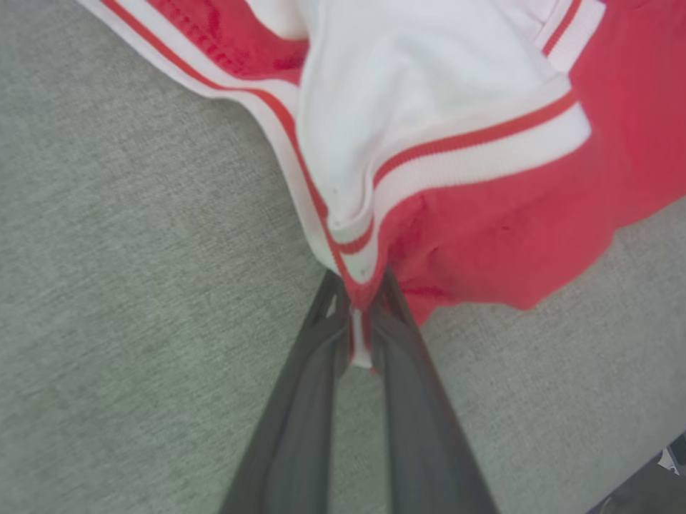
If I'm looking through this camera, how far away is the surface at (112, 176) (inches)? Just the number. 5
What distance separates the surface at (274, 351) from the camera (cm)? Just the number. 12
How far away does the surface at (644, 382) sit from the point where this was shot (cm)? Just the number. 14
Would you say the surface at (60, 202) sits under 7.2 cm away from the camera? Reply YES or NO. NO
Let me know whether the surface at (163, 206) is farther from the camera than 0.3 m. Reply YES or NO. NO
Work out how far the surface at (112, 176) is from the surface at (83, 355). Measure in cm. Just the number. 6
